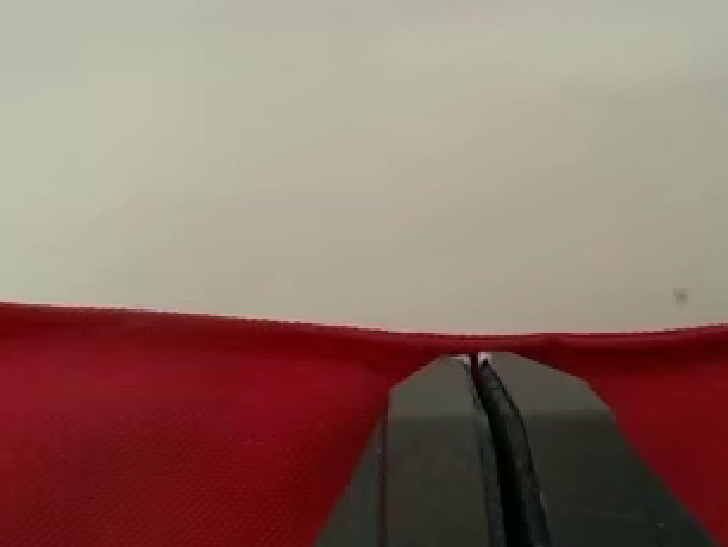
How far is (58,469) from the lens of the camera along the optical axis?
0.354 feet

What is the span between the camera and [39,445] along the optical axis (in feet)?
0.362

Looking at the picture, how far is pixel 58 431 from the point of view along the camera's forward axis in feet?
0.365

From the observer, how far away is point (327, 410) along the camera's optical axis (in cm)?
10.9

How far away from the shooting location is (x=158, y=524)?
10.3cm

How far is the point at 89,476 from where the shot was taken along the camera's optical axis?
0.351 ft

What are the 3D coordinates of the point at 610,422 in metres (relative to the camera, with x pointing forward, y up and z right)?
(0.074, -0.012, 0.020)

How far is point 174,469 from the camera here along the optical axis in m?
0.107

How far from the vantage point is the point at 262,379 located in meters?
0.113

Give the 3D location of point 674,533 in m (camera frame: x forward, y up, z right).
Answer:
(0.064, -0.018, 0.022)

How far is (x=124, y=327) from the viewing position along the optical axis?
12.2 centimetres
